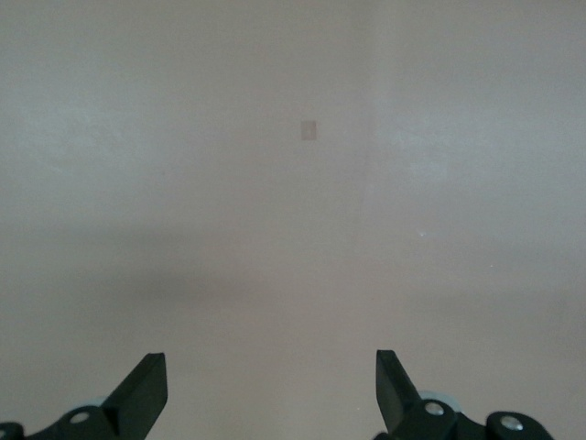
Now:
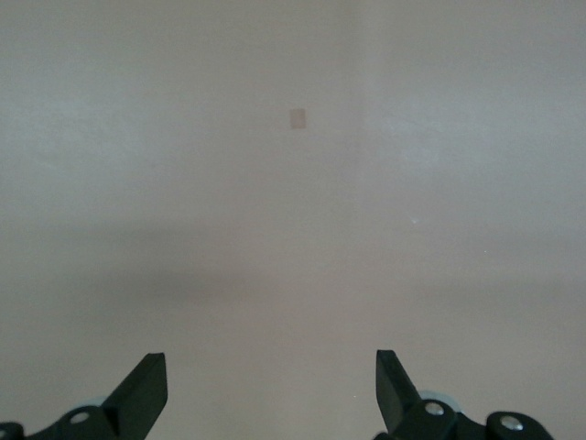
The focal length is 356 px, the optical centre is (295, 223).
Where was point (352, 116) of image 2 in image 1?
[362, 129]
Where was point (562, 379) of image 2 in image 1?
[567, 396]
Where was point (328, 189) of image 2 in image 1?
[337, 200]
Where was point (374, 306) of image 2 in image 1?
[380, 318]
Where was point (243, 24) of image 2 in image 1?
[257, 36]
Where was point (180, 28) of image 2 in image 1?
[196, 39]
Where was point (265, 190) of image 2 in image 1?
[274, 200]
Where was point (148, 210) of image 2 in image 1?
[157, 217]
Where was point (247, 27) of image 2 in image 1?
[261, 39]
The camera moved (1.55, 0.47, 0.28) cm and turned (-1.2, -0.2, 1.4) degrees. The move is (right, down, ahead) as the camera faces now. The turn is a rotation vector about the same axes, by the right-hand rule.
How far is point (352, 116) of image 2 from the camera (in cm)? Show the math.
Match in image 1: (362, 129)
Lens distortion: small
Corrected for the turn = (362, 129) rotated by (1.2, 0.2, -1.4) degrees = (361, 119)
Parallax in x = 361 − 352 = 9 px, too small to triangulate
Estimated depth ≈ 54.3 cm
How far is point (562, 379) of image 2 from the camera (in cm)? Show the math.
Match in image 1: (567, 396)
Lens distortion: small
Corrected for the turn = (567, 396) rotated by (1.2, 0.2, -1.4) degrees = (570, 381)
Parallax in x = 570 − 562 = 8 px, too small to triangulate
Estimated depth ≈ 61.2 cm
